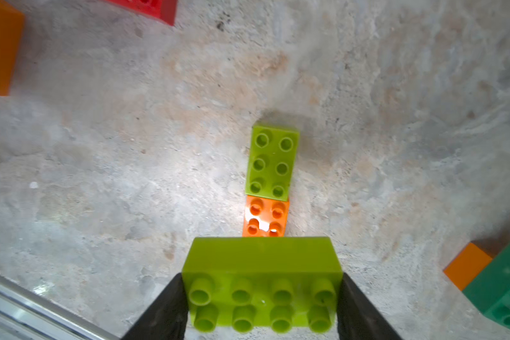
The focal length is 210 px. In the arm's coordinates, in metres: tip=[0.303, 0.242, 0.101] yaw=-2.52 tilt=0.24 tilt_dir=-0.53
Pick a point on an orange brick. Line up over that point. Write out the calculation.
Orange brick: pixel (265, 216)
Spot straight below the gripper: (259, 281)
Offset right in the picture: about -0.003 m
Offset up in the picture: about -0.008 m, ignoring height (the point only appears above the landing spot because of the viewpoint)
Picture right, in the arm's axes = (cos(yaw), sin(yaw)) = (cos(-2.52), sin(-2.52)) = (-0.813, -0.582)
Picture up, in the arm's axes = (-sin(yaw), cos(yaw)) = (0.582, -0.813)
Move = offset right * picture right + offset up * picture up = -0.003 * (-0.813, -0.582) + (-0.008) * (0.582, -0.813) = (-0.002, 0.008) m
Target = tip + move = (0.303, 0.242) + (-0.002, 0.008) = (0.301, 0.250) m
Length of the move = sqrt((-0.002)^2 + 0.008^2) = 0.008 m
Lined up before the move (within 0.02 m)? 0.008 < 0.02, so yes
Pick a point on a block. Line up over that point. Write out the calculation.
Block: pixel (255, 282)
Spot straight below the gripper: (259, 281)
Offset right in the picture: about -0.002 m
Offset up in the picture: about 0.008 m
Picture right, in the arm's axes = (cos(yaw), sin(yaw)) = (cos(-2.52), sin(-2.52)) = (-0.813, -0.582)
Picture up, in the arm's axes = (-sin(yaw), cos(yaw)) = (0.582, -0.813)
Move = offset right * picture right + offset up * picture up = -0.002 * (-0.813, -0.582) + 0.008 * (0.582, -0.813) = (0.006, -0.005) m
Target = tip + move = (0.303, 0.242) + (0.006, -0.005) = (0.309, 0.237) m
Length of the move = sqrt(0.006^2 + (-0.005)^2) = 0.008 m
Lined up before the move (within 0.02 m)? 0.008 < 0.02, so yes
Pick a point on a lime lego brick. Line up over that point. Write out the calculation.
Lime lego brick: pixel (274, 143)
Spot straight below the gripper: (259, 281)
Offset right in the picture: about 0.002 m
Offset up in the picture: about 0.045 m
Picture right, in the arm's axes = (cos(yaw), sin(yaw)) = (cos(-2.52), sin(-2.52)) = (-0.813, -0.582)
Picture up, in the arm's axes = (-sin(yaw), cos(yaw)) = (0.582, -0.813)
Move = offset right * picture right + offset up * picture up = 0.002 * (-0.813, -0.582) + 0.045 * (0.582, -0.813) = (0.025, -0.038) m
Target = tip + move = (0.303, 0.242) + (0.025, -0.038) = (0.328, 0.204) m
Length of the move = sqrt(0.025^2 + (-0.038)^2) = 0.045 m
Lined up before the move (within 0.02 m)? 0.045 >= 0.02, so no
